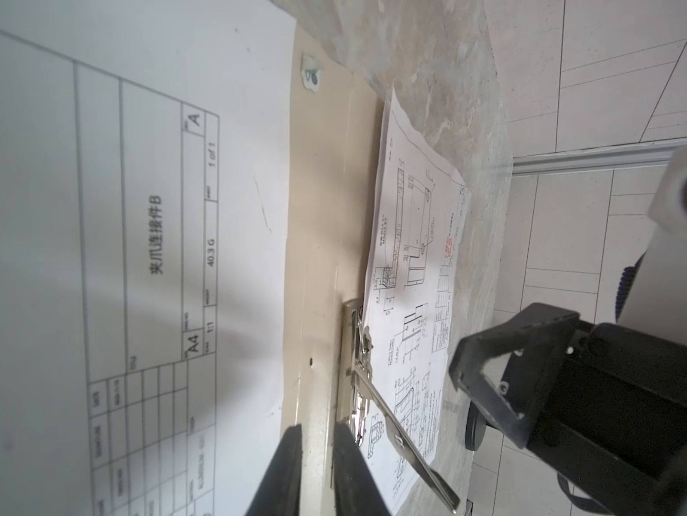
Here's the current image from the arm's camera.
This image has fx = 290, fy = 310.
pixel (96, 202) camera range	7 centimetres
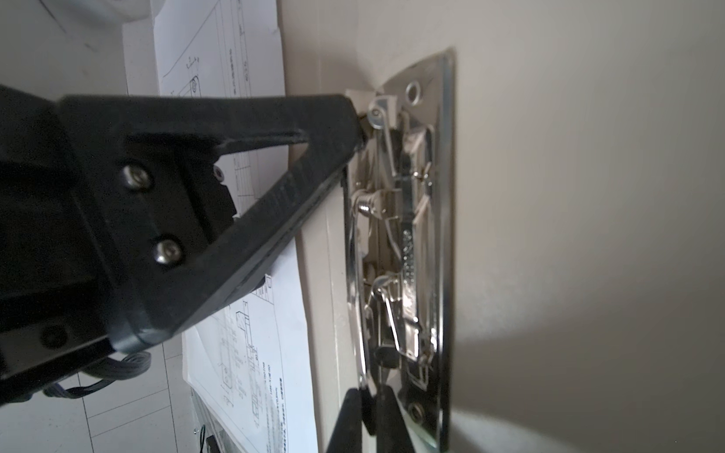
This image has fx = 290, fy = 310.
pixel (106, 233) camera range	9 centimetres
